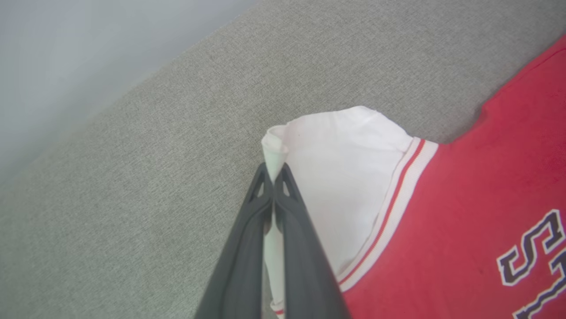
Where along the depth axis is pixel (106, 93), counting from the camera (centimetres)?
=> 36.6cm.
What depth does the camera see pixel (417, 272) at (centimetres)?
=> 15.3cm.
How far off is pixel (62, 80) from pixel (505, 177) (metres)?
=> 0.545m.
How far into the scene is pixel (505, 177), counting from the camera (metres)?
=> 0.167m.
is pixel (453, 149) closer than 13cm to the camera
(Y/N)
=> N.
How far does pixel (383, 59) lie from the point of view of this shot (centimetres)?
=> 20.8cm.
